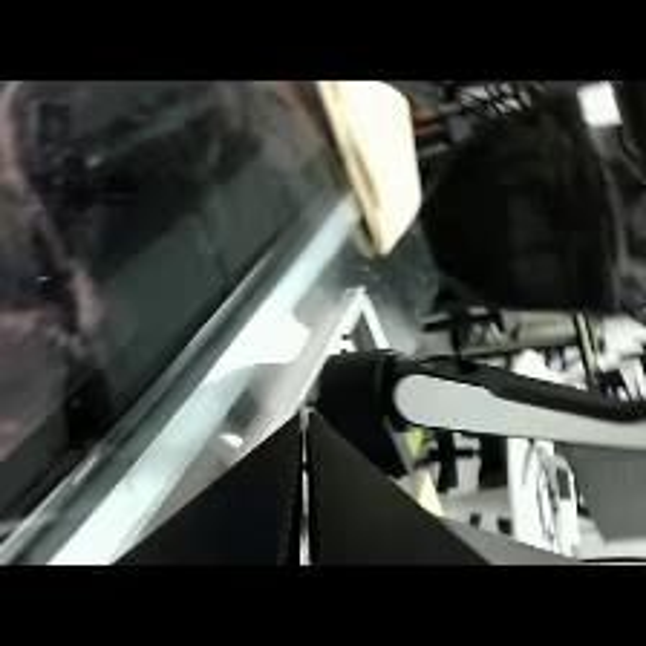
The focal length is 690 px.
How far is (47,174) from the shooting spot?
1.636 ft

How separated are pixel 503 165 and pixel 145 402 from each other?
1315mm

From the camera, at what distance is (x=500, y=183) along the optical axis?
5.406 feet

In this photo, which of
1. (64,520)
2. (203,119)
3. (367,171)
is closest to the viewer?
(64,520)

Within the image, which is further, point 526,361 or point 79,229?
point 526,361

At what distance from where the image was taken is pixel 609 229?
154.2cm

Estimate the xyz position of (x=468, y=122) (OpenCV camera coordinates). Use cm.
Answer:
(48.6, -61.6, 201.1)

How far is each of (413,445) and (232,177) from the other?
1.157 ft

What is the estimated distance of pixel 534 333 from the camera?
3627 mm

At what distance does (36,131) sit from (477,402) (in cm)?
46.0

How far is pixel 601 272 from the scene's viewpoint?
156.5cm

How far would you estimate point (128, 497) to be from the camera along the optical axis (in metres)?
0.506

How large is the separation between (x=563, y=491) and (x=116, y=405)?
1897 mm

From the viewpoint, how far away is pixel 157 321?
1.916 feet

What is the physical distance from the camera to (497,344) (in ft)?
12.186

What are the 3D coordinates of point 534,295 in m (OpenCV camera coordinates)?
(0.567, -0.094, 1.680)

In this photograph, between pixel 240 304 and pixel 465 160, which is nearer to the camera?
pixel 240 304

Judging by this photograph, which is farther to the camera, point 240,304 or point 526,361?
point 526,361

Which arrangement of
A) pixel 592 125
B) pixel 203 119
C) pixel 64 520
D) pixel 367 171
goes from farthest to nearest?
pixel 592 125 → pixel 367 171 → pixel 203 119 → pixel 64 520

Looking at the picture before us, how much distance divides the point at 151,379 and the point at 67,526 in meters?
0.144

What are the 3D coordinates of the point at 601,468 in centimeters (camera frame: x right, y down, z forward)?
(71.2, 31.9, 164.3)

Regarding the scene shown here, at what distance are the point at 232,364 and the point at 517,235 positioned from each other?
1.186m

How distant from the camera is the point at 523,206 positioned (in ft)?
5.335
